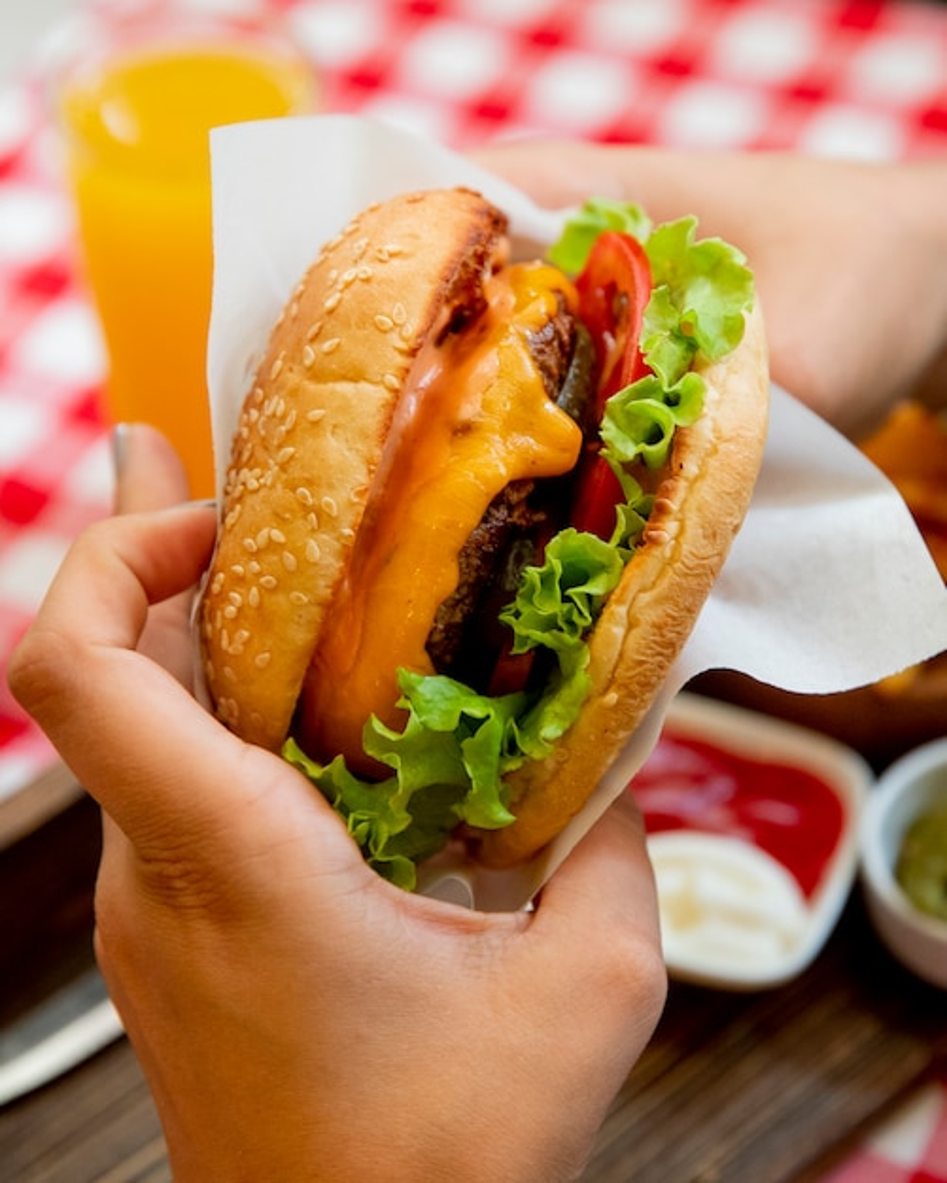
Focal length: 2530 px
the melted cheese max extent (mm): 91
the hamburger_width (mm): 115
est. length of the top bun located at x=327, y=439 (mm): 96
